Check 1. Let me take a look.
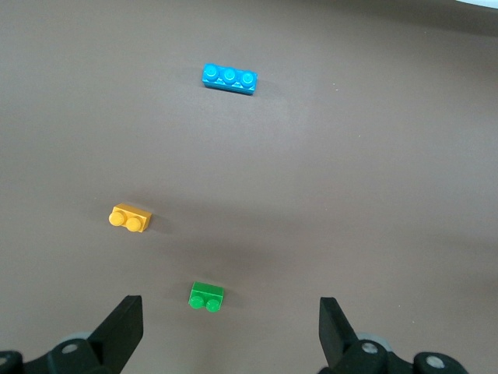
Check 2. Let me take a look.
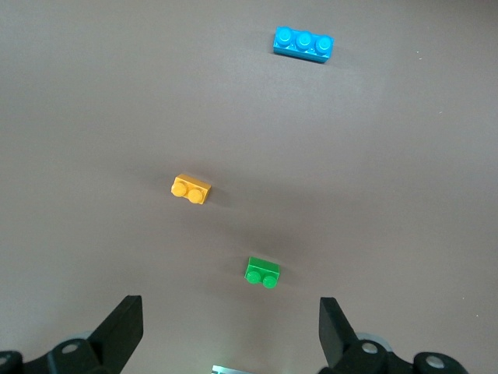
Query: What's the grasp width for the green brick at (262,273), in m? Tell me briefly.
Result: Somewhere near 0.065 m.
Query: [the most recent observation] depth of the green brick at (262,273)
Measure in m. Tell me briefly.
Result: The depth is 0.579 m.
